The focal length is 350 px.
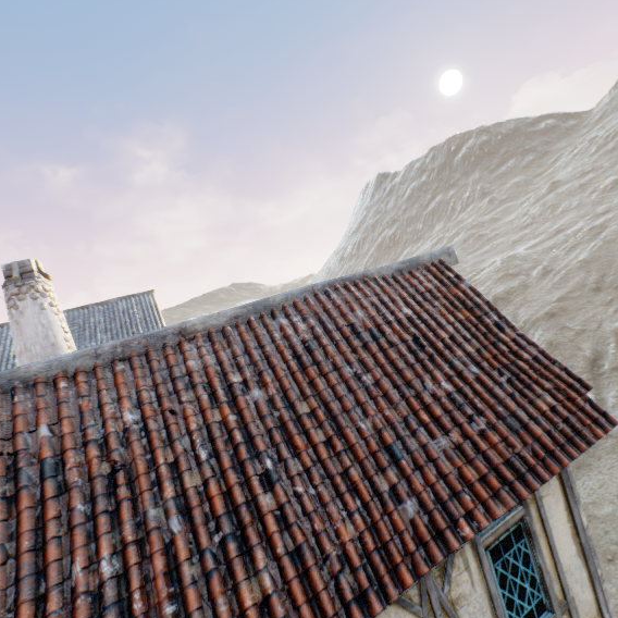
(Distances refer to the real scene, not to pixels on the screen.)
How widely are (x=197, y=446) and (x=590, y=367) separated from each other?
27.8 metres

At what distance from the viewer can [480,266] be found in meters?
47.7

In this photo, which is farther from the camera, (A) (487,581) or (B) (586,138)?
(B) (586,138)

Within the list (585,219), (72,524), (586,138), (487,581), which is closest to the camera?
(72,524)

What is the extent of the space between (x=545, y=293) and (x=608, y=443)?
675 inches

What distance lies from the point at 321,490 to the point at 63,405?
3086 mm

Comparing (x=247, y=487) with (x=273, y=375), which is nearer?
(x=247, y=487)

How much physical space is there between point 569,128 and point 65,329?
104 meters

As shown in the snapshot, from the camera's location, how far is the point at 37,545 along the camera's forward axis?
10.7 feet

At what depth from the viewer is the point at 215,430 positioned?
4083 millimetres

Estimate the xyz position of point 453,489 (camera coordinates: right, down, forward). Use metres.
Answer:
(1.63, 2.03, 3.84)

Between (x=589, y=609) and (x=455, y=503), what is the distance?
311cm

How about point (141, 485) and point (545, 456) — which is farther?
point (545, 456)

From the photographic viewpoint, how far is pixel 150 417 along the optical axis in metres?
4.12

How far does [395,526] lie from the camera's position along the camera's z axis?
3.53 metres

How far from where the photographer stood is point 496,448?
421cm

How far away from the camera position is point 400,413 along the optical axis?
175 inches

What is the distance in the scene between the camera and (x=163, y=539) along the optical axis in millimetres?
3353

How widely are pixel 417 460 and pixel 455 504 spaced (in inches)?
22.3

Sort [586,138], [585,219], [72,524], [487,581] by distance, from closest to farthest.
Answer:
[72,524], [487,581], [585,219], [586,138]

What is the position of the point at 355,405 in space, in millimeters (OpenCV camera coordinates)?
(612, 1261, 4516)

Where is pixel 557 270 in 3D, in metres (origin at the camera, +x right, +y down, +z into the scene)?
(24.88, -3.83, 33.77)

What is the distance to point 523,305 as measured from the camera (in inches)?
1285
